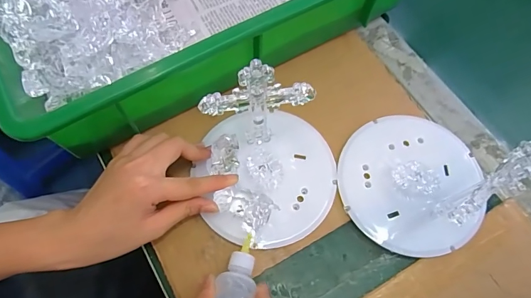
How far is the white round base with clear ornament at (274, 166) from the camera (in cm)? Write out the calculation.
Edges: (259, 59), (259, 249)
Physical size ≈ 14.6 cm
Apparent size = 249 - 59 = 190 px
Focal length ≈ 370 px
Distance from the camera = focal length × physical size / apparent size = 370 × 14.6 / 190 = 28.4 cm
